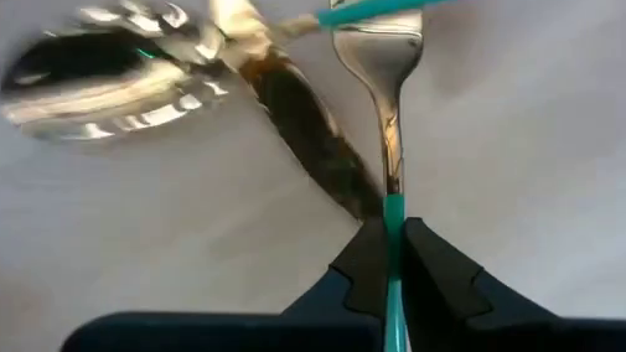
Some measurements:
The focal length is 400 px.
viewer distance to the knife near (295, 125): 5.8 inches
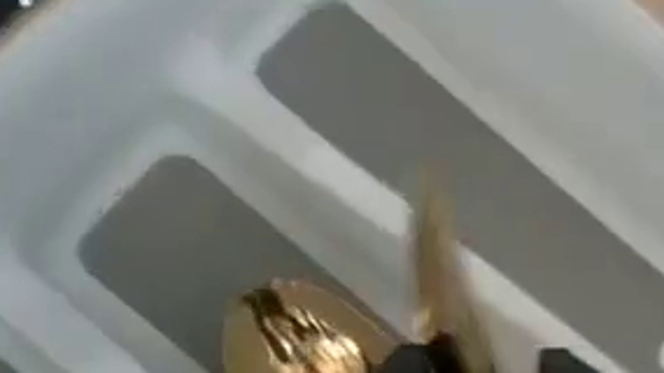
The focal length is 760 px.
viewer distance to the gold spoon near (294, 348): 5.6 inches
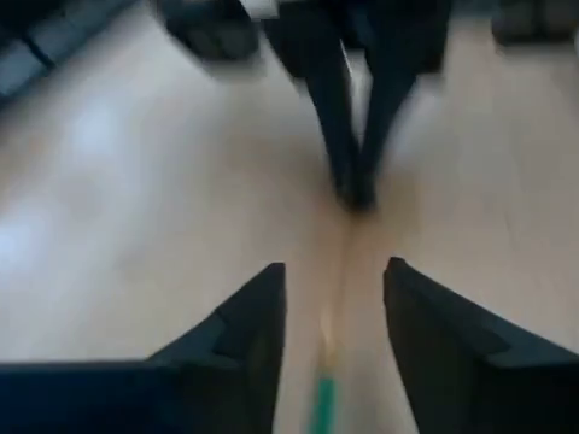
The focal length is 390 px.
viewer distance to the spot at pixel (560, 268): 5.8 inches
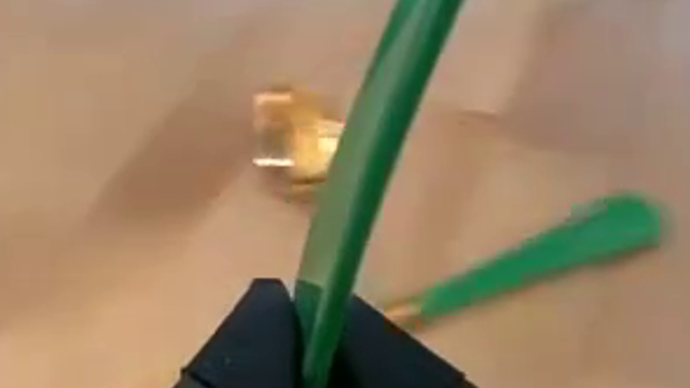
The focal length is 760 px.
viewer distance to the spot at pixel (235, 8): 16.1 inches
